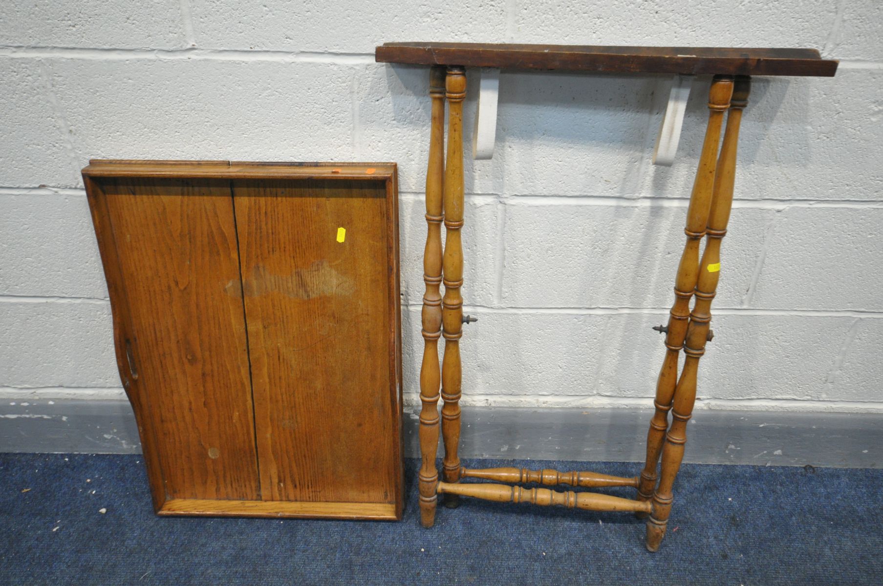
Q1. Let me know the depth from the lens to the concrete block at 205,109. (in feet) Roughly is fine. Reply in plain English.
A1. Estimated at 4 ft.

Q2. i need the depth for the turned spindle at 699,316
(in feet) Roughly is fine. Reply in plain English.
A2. The camera is 4 ft from the turned spindle at 699,316.

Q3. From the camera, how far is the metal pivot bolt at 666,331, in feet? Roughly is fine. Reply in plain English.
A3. The metal pivot bolt at 666,331 sits about 4 ft away.

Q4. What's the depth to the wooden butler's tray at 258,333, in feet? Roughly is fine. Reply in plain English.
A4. It's roughly 4 ft from the lens.

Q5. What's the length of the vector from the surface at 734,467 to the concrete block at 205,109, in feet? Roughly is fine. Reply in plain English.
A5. Looks like 4 ft.

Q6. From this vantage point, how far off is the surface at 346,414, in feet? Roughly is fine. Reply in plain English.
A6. Roughly 4 ft.

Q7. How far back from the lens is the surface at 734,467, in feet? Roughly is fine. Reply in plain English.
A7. Depth: 5 ft.

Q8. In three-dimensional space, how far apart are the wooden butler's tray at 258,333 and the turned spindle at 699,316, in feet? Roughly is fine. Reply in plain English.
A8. They're about 2 ft apart.

